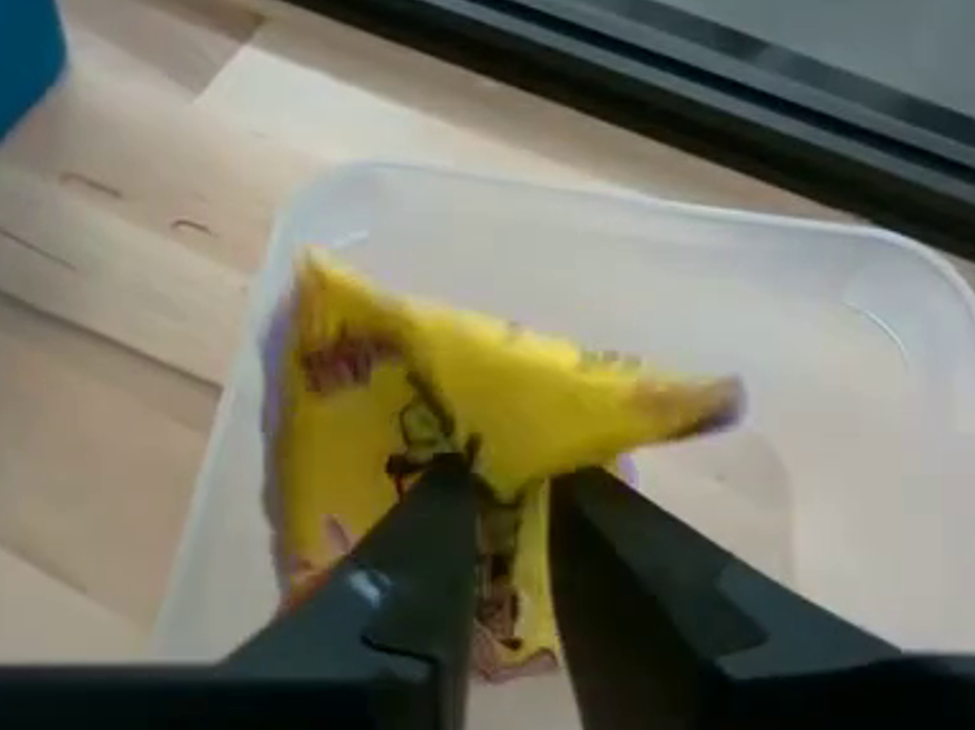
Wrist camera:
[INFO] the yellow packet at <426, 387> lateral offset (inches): 0.5 left
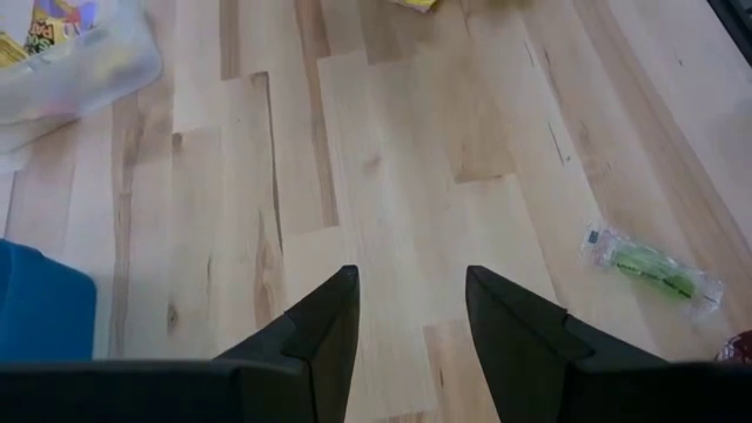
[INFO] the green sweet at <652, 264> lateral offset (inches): 6.4 right
